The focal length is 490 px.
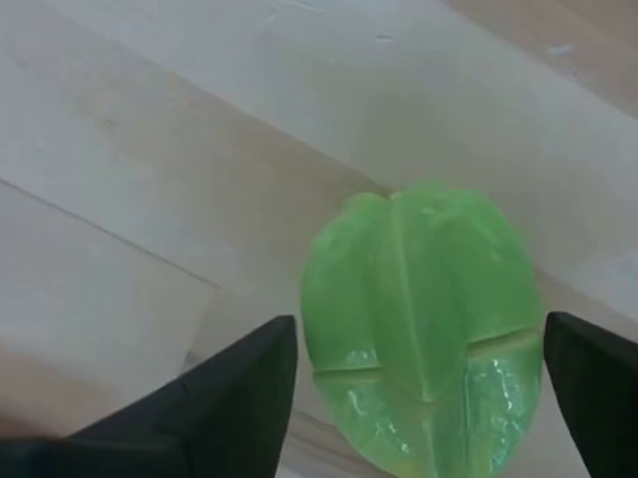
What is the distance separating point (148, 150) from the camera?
127 mm

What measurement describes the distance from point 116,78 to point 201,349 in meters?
0.072

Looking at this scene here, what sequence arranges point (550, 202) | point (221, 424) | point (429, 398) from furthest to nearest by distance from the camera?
point (550, 202) → point (429, 398) → point (221, 424)

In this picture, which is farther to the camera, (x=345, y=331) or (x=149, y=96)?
(x=149, y=96)

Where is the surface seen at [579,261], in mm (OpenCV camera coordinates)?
(68, 6, 122)

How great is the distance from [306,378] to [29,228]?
3.24 inches

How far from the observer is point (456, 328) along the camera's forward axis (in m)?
0.097

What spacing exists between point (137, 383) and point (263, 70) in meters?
0.092

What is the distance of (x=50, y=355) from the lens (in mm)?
145

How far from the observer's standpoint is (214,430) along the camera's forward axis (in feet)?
0.216

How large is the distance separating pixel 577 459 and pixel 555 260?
63 mm

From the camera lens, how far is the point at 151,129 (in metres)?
0.126

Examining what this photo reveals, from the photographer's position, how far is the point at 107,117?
0.126 meters

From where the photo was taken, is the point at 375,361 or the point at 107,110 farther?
the point at 107,110

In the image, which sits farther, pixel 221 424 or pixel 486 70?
pixel 486 70

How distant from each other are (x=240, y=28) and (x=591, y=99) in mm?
85

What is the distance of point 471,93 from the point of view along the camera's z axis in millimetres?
115

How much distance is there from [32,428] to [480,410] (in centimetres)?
12.9

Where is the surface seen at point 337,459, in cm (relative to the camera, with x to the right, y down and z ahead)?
(0.6, 6.5, 14.4)

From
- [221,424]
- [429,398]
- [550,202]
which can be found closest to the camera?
[221,424]

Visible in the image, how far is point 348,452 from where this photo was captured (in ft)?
0.469

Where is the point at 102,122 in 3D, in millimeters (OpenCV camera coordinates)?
(-52, -28, 127)

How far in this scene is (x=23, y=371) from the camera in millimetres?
147
